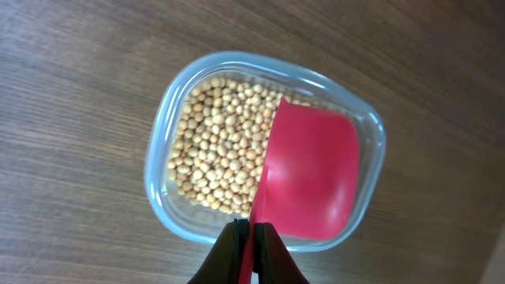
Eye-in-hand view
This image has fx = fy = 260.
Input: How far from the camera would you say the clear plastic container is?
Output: 160 millimeters
